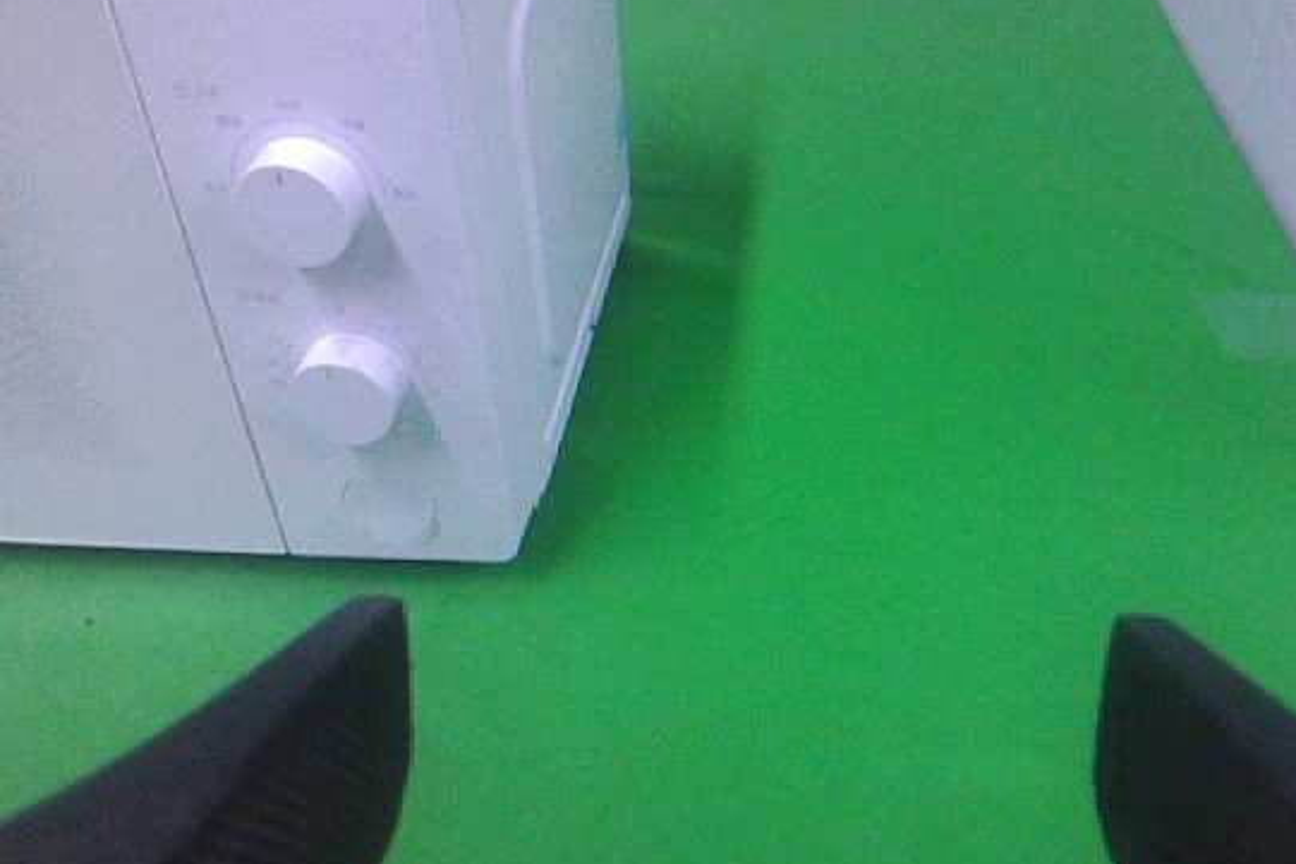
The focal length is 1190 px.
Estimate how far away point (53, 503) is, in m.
0.460
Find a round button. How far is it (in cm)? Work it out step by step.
Position in the image: (300, 195)
Endpoints: (266, 253), (332, 148)
Size in pixels = √((332 − 266)² + (253 − 148)²) = 124 px
Real size ≈ 3.9 cm
Distance from the camera = focal length × real size / size in pixels = 1190 × 3.9 / 124 = 37.4 cm
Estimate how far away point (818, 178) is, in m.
0.732
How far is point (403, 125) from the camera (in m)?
0.363
